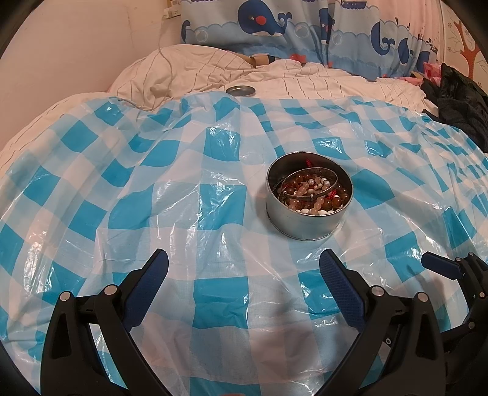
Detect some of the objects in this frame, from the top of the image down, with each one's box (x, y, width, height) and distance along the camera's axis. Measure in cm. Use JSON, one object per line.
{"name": "round metal lid", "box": [225, 85, 31, 12], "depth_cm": 56.3}
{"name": "round metal tin", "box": [266, 152, 87, 89], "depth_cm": 18.5}

